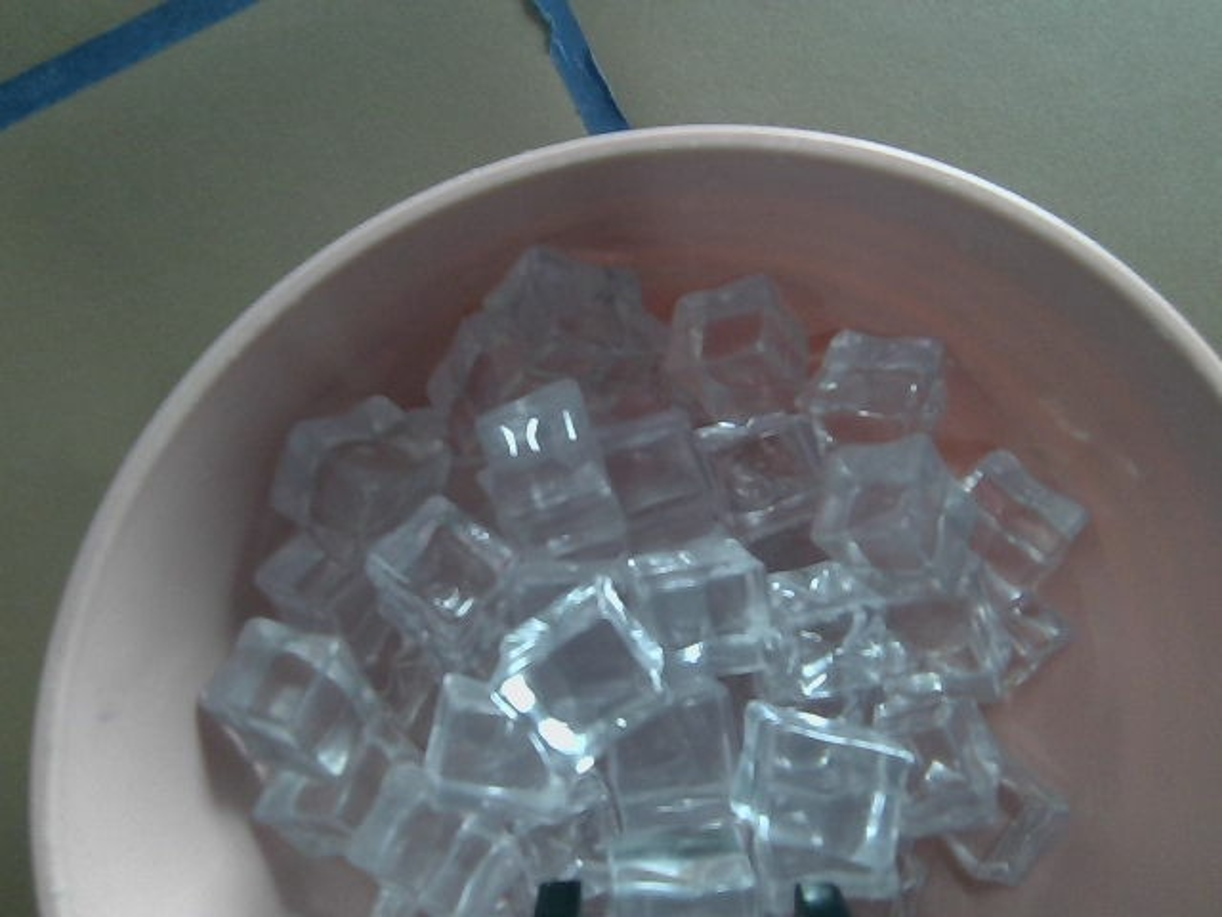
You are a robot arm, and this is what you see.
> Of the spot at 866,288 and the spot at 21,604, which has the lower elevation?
The spot at 21,604.
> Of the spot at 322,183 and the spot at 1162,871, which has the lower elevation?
The spot at 322,183.
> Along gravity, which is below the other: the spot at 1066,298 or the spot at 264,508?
The spot at 264,508.
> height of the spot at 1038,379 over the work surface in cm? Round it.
About 7 cm.
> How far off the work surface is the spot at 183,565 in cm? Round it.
About 8 cm.
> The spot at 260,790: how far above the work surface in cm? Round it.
About 5 cm.
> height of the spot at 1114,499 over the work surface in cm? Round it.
About 7 cm.
